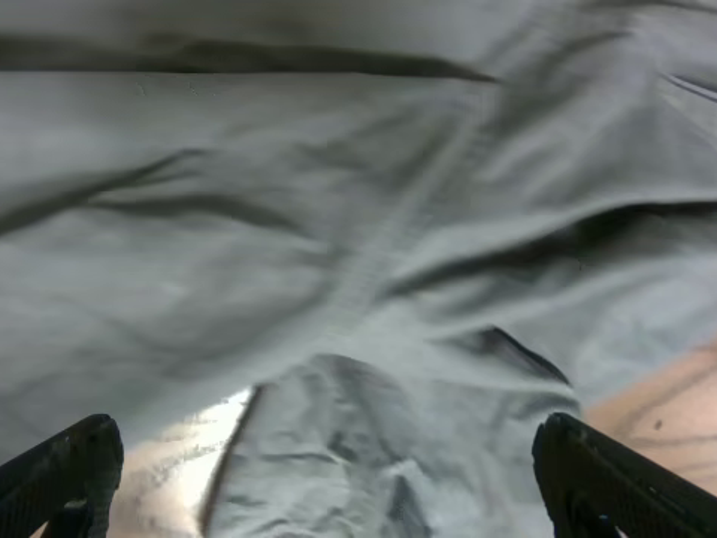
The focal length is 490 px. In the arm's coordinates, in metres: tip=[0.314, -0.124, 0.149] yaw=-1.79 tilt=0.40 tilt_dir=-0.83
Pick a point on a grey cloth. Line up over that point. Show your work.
Grey cloth: pixel (451, 169)
Spot straight below the gripper: (258, 295)
Offset right in the picture ≈ 0.104 m
Offset up in the picture ≈ 0.065 m
Picture right, in the arm's axes = (cos(yaw), sin(yaw)) = (cos(-1.79), sin(-1.79)) = (-0.217, -0.976)
Picture up, in the arm's axes = (-sin(yaw), cos(yaw)) = (0.976, -0.217)
Move = offset right · picture right + offset up · picture up = 0.104 · (-0.217, -0.976) + 0.065 · (0.976, -0.217) = (0.041, -0.116) m
New position = tip + move = (0.314, -0.124) + (0.041, -0.116) = (0.355, -0.240) m
Distance to move = √(0.041² + (-0.116)²) = 0.123 m
Lined up before moving (within 0.02 m)? 0.123 ≥ 0.02, so no
